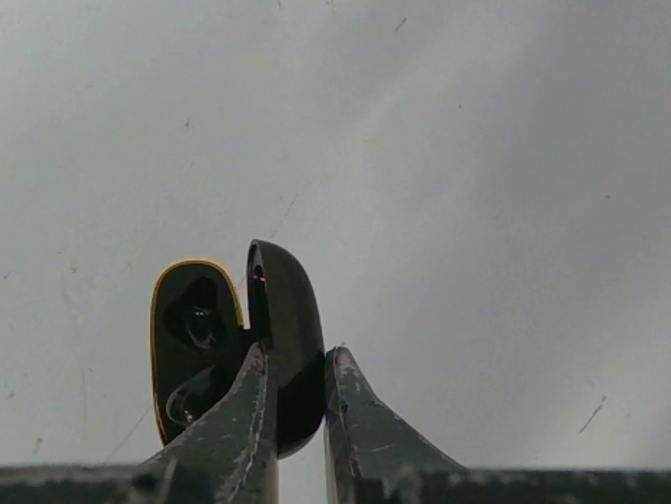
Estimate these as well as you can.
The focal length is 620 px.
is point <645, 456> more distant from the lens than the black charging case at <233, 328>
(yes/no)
Yes
